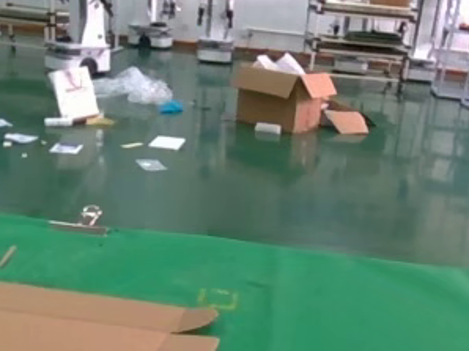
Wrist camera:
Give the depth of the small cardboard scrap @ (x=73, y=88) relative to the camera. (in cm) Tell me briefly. Maybe 372.4 centimetres.
